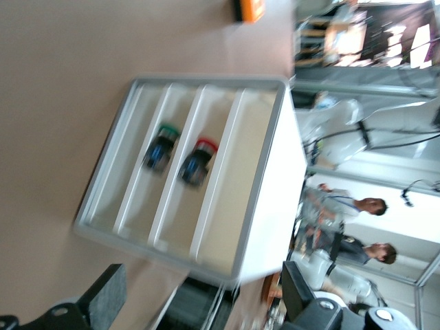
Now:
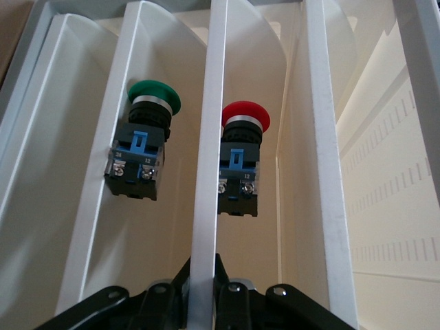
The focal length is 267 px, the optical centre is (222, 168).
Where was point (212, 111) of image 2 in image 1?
[182, 143]
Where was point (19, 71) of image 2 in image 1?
[122, 112]
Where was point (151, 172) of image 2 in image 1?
[157, 166]
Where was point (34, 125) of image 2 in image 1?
[124, 135]
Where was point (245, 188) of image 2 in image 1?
[189, 175]
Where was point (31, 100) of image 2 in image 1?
[124, 125]
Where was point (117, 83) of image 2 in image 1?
[153, 124]
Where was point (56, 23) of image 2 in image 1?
[138, 89]
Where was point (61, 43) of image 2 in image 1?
[139, 98]
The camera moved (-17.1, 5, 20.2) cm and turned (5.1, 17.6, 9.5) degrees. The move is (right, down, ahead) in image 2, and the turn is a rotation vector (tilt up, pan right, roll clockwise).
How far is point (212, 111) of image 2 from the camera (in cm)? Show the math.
In image 1: (182, 143)
Lens distortion: small
Without the rotation = (182, 143) rotated by (-5.1, -17.6, -9.5) degrees = (90, 181)
Disparity in x = 90 - 212 = -122 px
Pixels from centre = 90 - 222 = -132 px
Depth = (focal length * move right - pixels from centre * move ahead) / disparity = (267 * (-17.1) - (-132) * 20.2) / (-122) = (-4565.7 - (-2666.4)) / (-122) = -1899.3 / (-122) = 15.6 cm
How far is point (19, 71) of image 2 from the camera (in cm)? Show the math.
In image 1: (122, 112)
Lens distortion: small
Without the rotation = (122, 112) rotated by (-5.1, -17.6, -9.5) degrees = (7, 156)
Disparity in y = 156 - 71 = 85 px
Pixels from centre = 156 - 168 = -12 px
Depth = (focal length * move down - pixels from centre * move ahead) / disparity = (267 * 5 - (-12) * 20.2) / 85 = (1335 - (-242.4)) / 85 = 1577.4 / 85 = 18.6 cm
